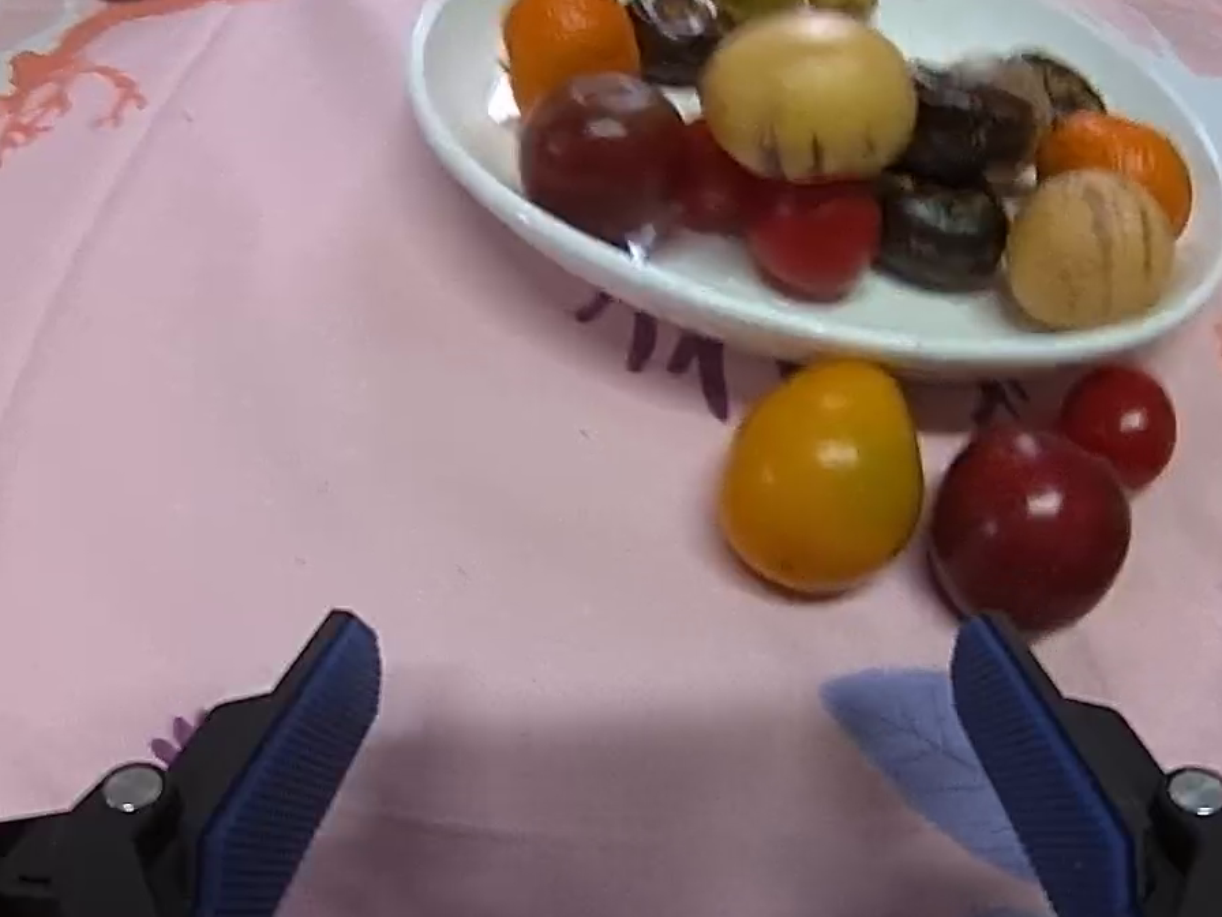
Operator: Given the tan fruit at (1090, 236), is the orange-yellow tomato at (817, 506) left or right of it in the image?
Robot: left
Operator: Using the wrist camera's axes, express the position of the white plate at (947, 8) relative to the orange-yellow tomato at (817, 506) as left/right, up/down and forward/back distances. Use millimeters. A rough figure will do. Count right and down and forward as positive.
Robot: 89, -176, 162
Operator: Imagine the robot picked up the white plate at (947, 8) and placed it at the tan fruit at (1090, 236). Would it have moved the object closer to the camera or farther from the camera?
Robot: closer
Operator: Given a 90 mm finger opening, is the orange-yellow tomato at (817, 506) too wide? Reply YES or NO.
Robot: NO
